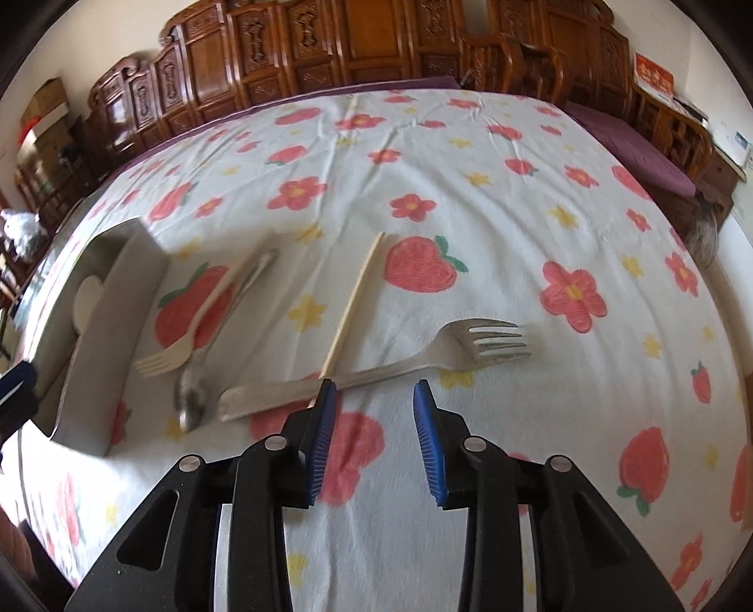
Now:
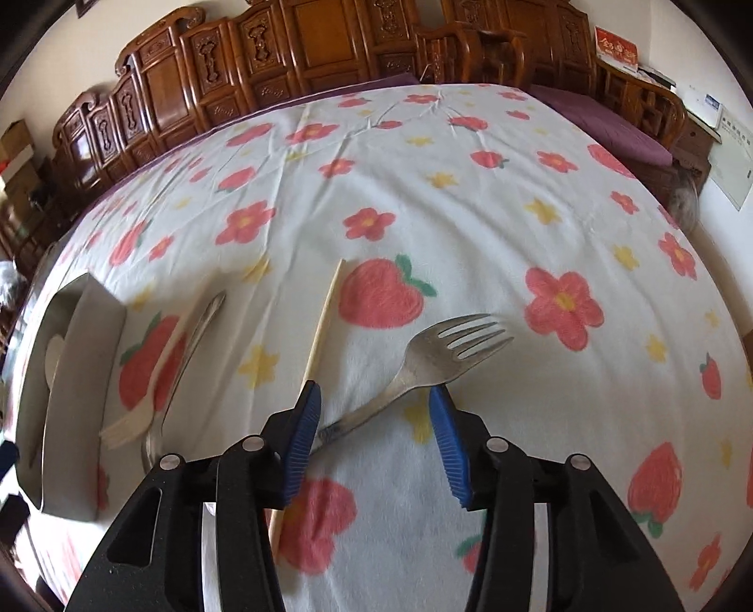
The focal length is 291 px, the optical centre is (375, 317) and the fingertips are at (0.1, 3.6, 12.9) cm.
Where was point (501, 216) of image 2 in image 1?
[527, 216]
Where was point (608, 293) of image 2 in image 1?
[613, 293]
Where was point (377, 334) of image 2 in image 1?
[415, 296]
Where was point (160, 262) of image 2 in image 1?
[208, 220]
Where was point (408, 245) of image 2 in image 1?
[446, 228]
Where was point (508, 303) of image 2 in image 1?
[526, 288]
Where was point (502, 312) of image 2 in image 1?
[521, 294]
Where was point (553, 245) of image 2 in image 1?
[569, 246]
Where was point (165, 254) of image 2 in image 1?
[214, 213]
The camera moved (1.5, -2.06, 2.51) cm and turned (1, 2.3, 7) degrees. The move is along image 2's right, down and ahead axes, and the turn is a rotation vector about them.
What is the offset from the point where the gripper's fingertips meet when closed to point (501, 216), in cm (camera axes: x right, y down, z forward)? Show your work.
Match in image 1: (527, 216)
Lens distortion: too large to triangulate
Depth ≈ 18.3 cm
Right of the camera ≈ 9.0 cm
Down from the camera ≈ -7.2 cm
From the fingertips = (right, down, depth) − fingertips = (9.0, -7.2, 18.3) − (0.1, 3.6, 12.9) = (8.9, -10.8, 5.4) cm
Is that point where the fingertips would close? no
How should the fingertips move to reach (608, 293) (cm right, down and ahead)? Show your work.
Match in image 1: (613, 293)
Lens distortion: too large to triangulate
Depth ≈ 13.9 cm
Right of the camera ≈ 14.8 cm
Down from the camera ≈ -1.5 cm
From the fingertips = (right, down, depth) − fingertips = (14.8, -1.5, 13.9) − (0.1, 3.6, 12.9) = (14.7, -5.1, 1.0) cm
Is that point where the fingertips would close? no
